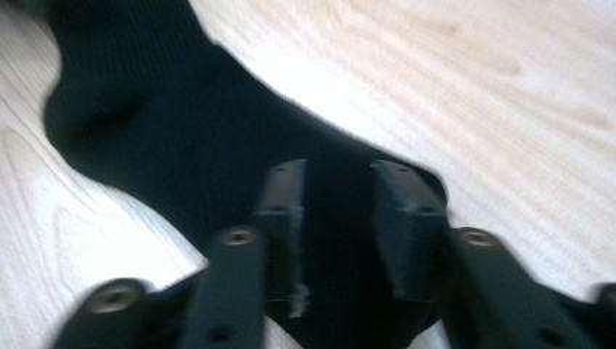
What's the distance to the sock seen at (180, 138) from the camera position?
[A] 15cm [B] 9cm
[A]
whether pixel (286, 25) is farther from the viewer than pixel (311, 247)
[A] Yes [B] No
[A]
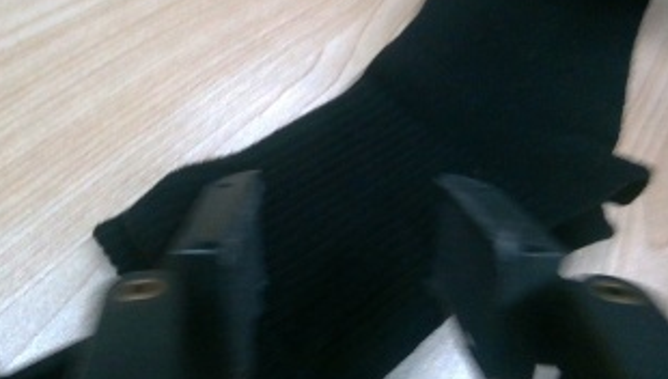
What's the distance to the sock seen at (399, 160) from the camera position?
[A] 25cm [B] 14cm
[B]
whether pixel (309, 237) is farther from the viewer than pixel (199, 138)
[A] Yes [B] No
[B]
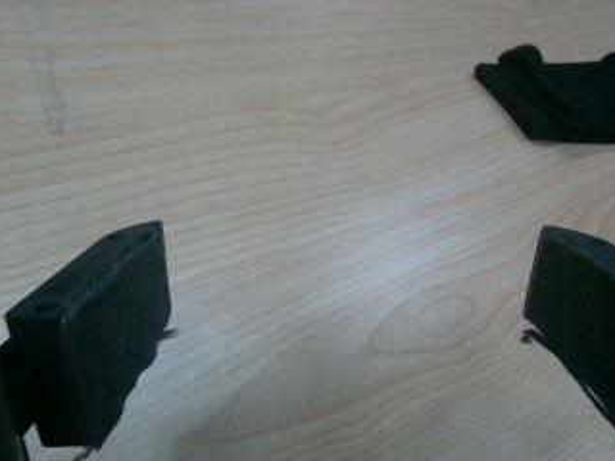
What's the distance to the black cloth seen at (612, 91) from the camera position?
[A] 26cm [B] 40cm [C] 17cm [D] 61cm
[A]
whether pixel (45, 127) is farther from the viewer than pixel (512, 102)
[A] Yes [B] No
[B]
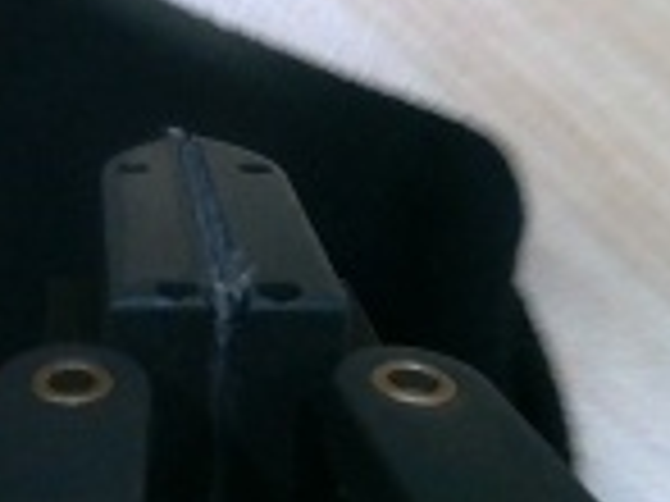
What's the distance to pixel (394, 25) from the camera position?
[A] 24cm [B] 16cm
[B]
